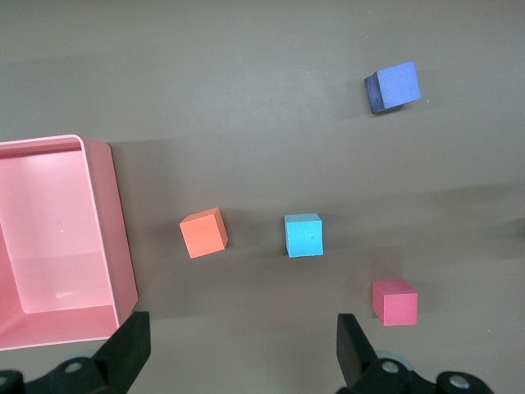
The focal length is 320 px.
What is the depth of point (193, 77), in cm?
53.7
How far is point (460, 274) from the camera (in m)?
0.60
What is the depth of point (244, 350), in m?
0.62
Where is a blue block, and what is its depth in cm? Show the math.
Pixel: (303, 227)
Endpoints: (302, 214), (305, 255)
Size in pixels = √((305 − 302)² + (255 − 214)²) = 41 px
Actual size ≈ 7.0 cm
Depth = focal length × actual size / size in pixels = 320 × 7.0 / 41 = 54.6 cm
